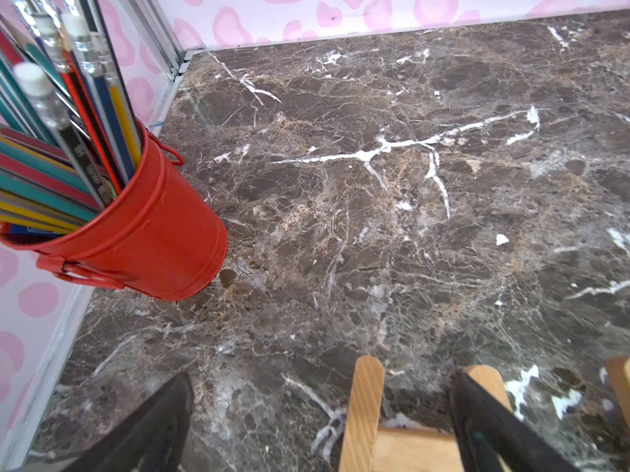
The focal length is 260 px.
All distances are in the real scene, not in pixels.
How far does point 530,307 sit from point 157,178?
0.274 metres

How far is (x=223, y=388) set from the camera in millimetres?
204

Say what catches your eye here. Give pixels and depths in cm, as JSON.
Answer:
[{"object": "red bucket", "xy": [146, 237], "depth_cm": 16.9}]

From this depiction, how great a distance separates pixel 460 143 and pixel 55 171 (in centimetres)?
31.2

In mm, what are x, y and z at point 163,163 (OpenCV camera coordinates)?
(-99, -45, 175)

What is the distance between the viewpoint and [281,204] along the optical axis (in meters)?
0.265

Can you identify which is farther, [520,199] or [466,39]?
[466,39]

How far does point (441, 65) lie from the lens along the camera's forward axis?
31.4 centimetres

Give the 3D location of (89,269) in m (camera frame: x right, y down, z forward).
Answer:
(-0.138, 0.019, 0.164)

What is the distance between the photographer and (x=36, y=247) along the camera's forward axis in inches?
5.49

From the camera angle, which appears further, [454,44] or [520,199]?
[454,44]

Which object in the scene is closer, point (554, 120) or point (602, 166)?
point (602, 166)

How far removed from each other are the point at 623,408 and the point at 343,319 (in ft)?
0.556

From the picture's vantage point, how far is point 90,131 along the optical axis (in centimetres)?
13.4

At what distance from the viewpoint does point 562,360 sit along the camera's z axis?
17.9cm

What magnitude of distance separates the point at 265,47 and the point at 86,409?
1.418 feet

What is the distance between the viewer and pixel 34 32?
116mm

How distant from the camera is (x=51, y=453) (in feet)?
0.665
